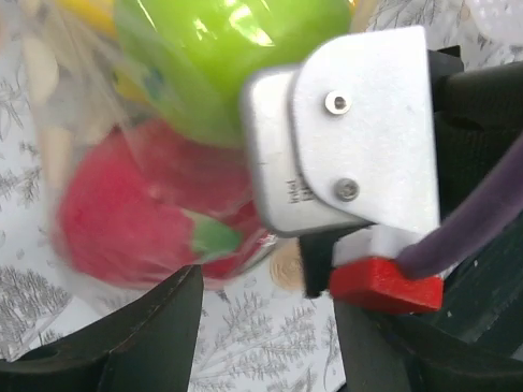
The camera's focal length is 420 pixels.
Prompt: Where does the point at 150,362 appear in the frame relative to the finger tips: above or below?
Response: Below.

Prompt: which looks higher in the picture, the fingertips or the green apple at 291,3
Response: The green apple at 291,3.

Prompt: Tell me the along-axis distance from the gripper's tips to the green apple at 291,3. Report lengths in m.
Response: 0.04 m.

